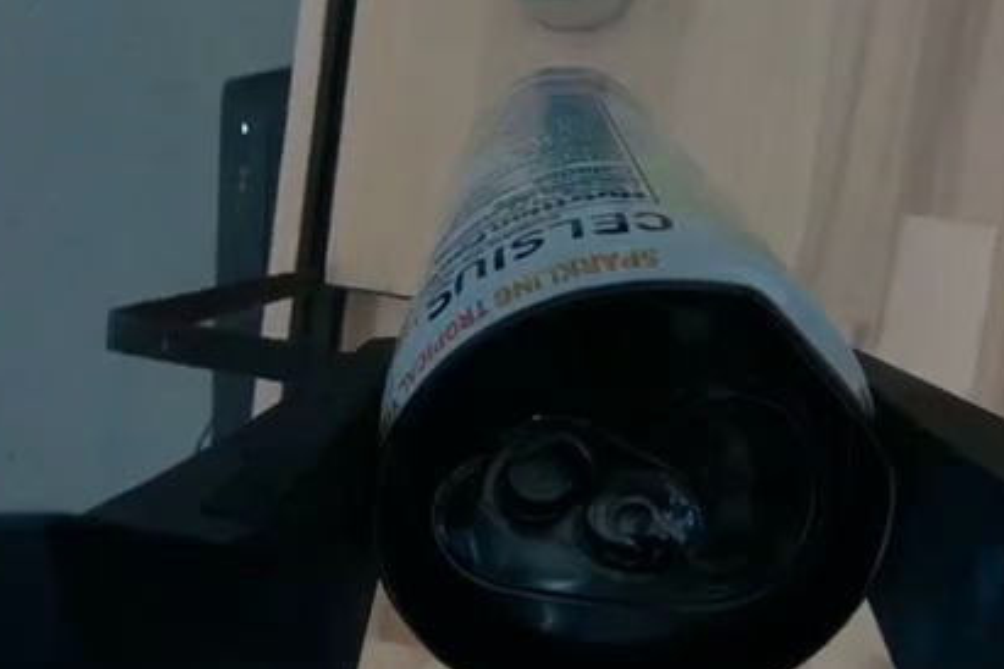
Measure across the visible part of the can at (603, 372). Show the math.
Physical size ~ 5.0 cm
Edge pixels: (389, 372), (861, 372)
Apparent size = 861 - 389 = 472 px
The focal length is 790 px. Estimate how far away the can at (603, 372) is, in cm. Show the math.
Distance = focal length * physical size / apparent size = 790 * 5.0 / 472 = 8.4 cm
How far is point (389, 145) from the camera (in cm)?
32.8
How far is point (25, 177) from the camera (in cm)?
131.3
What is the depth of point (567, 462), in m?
0.082
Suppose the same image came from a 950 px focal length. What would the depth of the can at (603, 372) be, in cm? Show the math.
Distance = focal length * physical size / apparent size = 950 * 5.0 / 472 = 10.1 cm
